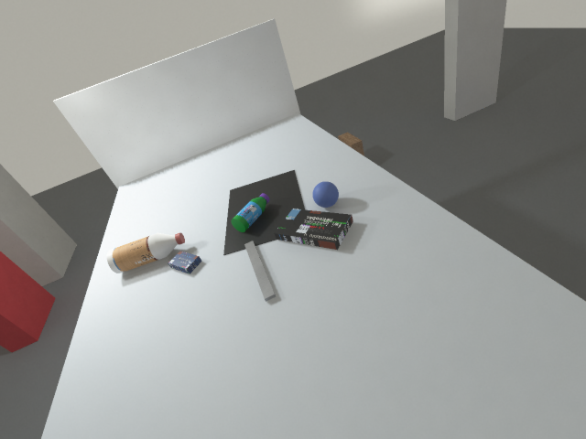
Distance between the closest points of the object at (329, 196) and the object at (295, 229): 0.9 inches
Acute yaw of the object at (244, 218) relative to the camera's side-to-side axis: 58 degrees
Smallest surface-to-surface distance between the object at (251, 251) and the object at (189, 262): 4.6 inches
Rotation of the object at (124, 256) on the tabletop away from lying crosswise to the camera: 11 degrees
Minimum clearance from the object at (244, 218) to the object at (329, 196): 5.3 inches
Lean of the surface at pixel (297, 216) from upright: 90 degrees
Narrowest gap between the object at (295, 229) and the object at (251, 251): 2.1 inches
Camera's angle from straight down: 54 degrees
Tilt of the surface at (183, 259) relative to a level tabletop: 0 degrees
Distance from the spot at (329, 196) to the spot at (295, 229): 4.7 inches
